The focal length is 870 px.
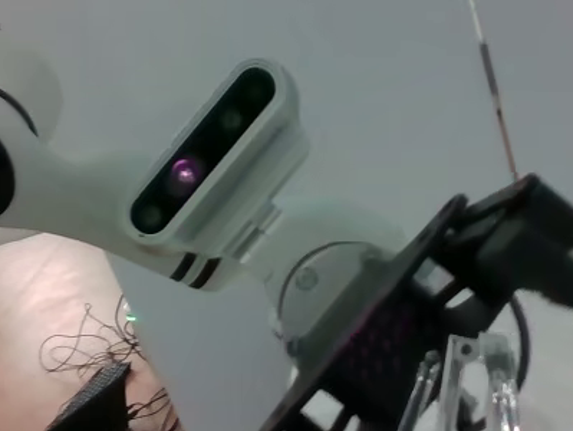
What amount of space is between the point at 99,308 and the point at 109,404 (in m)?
0.777

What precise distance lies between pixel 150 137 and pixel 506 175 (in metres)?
0.304

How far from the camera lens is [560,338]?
2.146ft

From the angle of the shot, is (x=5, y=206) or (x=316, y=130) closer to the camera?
(x=5, y=206)

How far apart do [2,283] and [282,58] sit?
2.648m

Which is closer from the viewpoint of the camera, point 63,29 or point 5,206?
point 5,206

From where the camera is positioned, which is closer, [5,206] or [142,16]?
[5,206]

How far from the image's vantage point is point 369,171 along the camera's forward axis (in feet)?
2.435

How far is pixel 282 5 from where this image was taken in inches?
27.11

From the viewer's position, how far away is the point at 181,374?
856mm

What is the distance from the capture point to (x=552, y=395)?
23.52 inches

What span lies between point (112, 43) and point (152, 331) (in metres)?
0.282

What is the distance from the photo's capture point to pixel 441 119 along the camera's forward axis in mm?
716

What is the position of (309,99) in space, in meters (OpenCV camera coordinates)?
(0.019, -0.096, 0.721)

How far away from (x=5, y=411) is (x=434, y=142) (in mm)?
1873

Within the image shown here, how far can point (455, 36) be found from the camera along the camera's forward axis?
685mm

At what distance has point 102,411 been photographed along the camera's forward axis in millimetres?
1930

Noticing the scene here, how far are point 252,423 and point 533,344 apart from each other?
325 millimetres

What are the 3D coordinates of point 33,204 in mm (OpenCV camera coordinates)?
(-117, -5, 400)

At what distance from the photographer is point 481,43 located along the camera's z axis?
0.686m

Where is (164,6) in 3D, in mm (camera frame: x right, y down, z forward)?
(-98, -168, 699)
